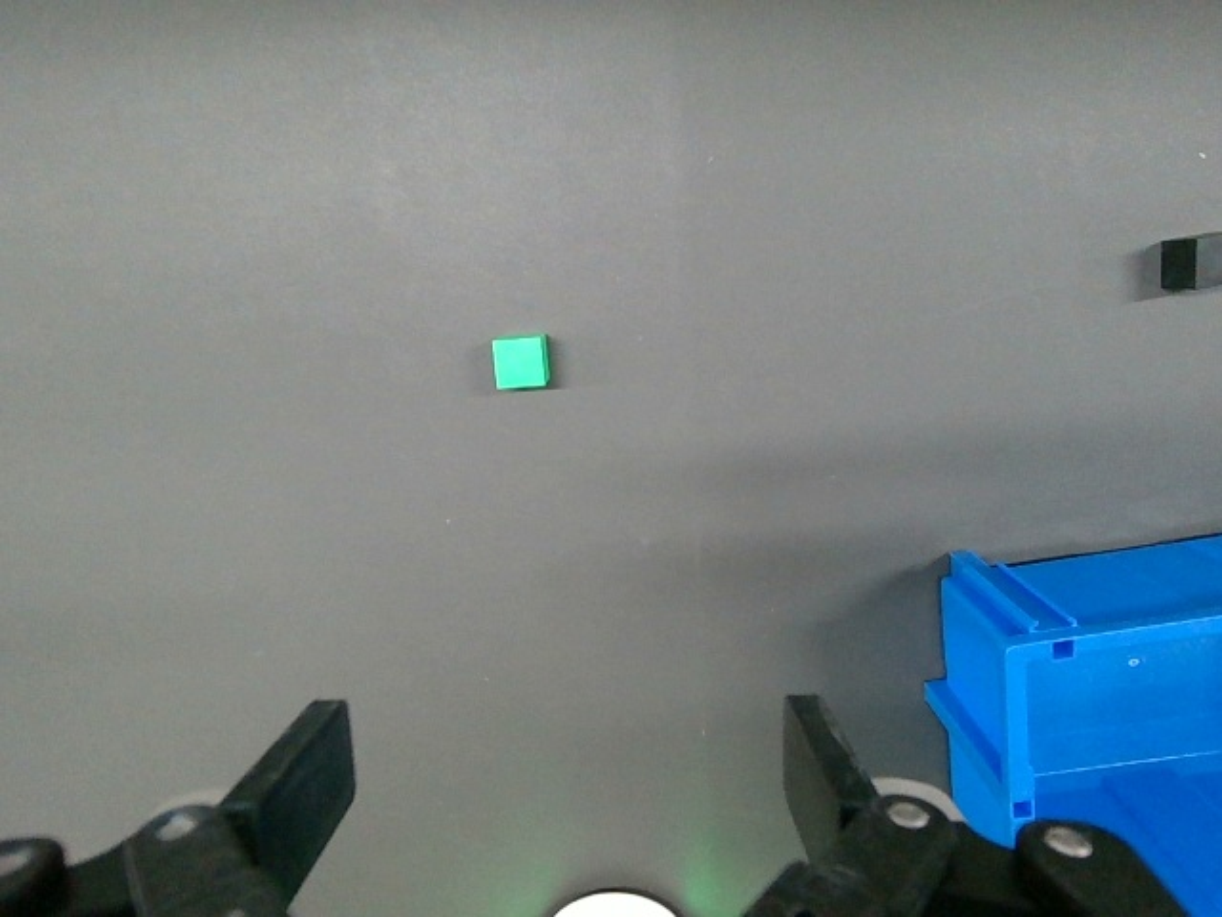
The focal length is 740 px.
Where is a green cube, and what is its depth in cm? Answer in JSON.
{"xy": [518, 362], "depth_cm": 53.2}
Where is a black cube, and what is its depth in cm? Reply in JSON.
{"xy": [1190, 260], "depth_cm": 52.9}
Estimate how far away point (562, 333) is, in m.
0.558
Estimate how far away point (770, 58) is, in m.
0.507
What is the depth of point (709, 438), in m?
0.578
